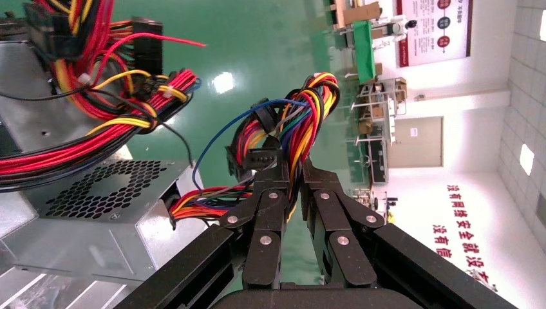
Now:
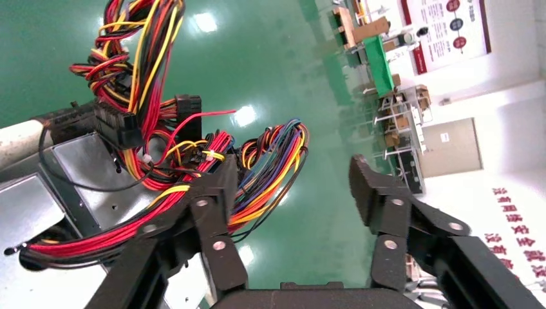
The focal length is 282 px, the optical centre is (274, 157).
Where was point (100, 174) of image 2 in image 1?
[25, 88]
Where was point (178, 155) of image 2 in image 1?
[130, 86]
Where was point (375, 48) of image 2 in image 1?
[363, 33]
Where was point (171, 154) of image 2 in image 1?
[120, 82]
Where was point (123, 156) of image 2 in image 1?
[55, 69]
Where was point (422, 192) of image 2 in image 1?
[384, 181]
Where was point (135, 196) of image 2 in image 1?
[73, 126]
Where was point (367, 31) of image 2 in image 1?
[358, 14]
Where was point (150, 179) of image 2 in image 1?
[89, 104]
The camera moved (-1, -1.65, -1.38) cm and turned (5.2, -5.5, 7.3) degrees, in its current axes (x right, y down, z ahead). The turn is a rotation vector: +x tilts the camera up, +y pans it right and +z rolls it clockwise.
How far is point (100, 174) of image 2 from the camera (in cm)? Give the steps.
In image 1: (25, 88)
Lens distortion: small
Corrected for the turn = (25, 88) rotated by (-5.2, 5.5, -7.3) degrees = (68, 146)
Parallax in x = 68 - 100 = -32 px
Pixels from centre = 68 - 274 = -206 px
Depth = (focal length * move right - pixels from centre * move ahead) / parallax = (282 * (-1) - (-206) * (-1.38)) / (-32) = (-282 - 284.28) / (-32) = -566.28 / (-32) = 17.7 cm
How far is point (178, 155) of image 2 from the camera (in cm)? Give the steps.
In image 1: (130, 86)
Lens distortion: small
Corrected for the turn = (130, 86) rotated by (-5.2, 5.5, -7.3) degrees = (159, 131)
Parallax in y = 131 - 155 = -24 px
Pixels from centre = 131 - 157 = -26 px
Depth = (focal length * move down - pixels from centre * move ahead) / parallax = (282 * (-1.65) - (-26) * (-1.38)) / (-24) = (-465.3 - 35.88) / (-24) = -501.18 / (-24) = 20.9 cm
